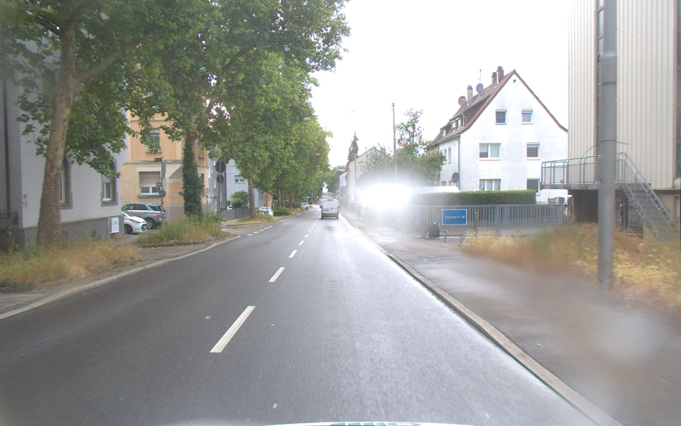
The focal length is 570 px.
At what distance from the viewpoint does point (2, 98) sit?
70.4 feet

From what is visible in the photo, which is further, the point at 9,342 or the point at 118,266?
the point at 118,266

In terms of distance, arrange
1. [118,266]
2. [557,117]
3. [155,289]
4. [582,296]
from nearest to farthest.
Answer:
1. [582,296]
2. [155,289]
3. [118,266]
4. [557,117]

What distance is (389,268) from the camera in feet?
49.7

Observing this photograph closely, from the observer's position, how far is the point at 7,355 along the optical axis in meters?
6.03

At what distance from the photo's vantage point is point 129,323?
25.1ft

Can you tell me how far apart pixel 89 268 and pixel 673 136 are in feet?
60.7

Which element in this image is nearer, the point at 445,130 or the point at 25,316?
the point at 25,316

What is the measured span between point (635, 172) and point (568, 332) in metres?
15.6

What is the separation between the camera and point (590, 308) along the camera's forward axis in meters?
8.28

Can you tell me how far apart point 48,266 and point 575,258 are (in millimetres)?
9975

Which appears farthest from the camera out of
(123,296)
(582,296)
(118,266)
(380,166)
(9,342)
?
(380,166)

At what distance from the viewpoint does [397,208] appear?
125 feet

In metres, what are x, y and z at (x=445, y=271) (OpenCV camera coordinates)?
(2.32, 1.37, 13.34)

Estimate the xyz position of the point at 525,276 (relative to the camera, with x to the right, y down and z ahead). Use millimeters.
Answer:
(3719, 1323, 11883)

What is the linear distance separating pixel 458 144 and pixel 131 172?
1056 inches

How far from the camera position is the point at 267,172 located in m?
52.5

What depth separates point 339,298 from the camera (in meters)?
10.1

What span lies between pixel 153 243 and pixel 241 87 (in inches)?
383

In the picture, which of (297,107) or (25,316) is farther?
(297,107)

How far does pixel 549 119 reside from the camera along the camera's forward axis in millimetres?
47380

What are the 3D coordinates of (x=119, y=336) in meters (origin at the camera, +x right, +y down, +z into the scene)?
(-2.77, 1.47, 7.01)

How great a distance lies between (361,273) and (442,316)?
5483mm
